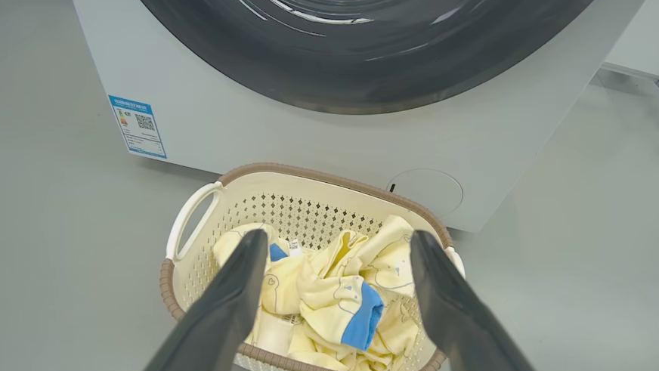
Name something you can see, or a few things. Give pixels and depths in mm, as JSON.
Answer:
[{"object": "small blue label", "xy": [138, 126], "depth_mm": 552}, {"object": "washing machine door", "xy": [369, 86], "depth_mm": 386}]

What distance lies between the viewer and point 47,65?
79.2 centimetres

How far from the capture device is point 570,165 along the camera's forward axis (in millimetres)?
774

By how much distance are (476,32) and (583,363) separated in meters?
0.462

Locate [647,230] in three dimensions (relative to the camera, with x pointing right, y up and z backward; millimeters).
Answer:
(598, -86, -673)

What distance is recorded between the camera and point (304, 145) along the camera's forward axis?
0.518 metres

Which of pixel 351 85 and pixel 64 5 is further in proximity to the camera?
pixel 64 5

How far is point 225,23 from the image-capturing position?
1.235ft

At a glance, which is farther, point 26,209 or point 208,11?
point 26,209

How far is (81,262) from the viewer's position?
50.4cm

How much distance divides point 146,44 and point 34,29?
0.696 metres

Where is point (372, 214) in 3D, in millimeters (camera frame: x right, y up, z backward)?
(54, -37, -471)

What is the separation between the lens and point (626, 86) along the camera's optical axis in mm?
1057

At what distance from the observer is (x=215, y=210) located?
0.438 meters

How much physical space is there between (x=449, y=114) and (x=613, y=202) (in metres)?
0.517

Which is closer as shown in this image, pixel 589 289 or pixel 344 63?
pixel 344 63

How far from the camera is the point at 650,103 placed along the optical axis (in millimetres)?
1011

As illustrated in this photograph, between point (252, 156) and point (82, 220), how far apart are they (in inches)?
10.42
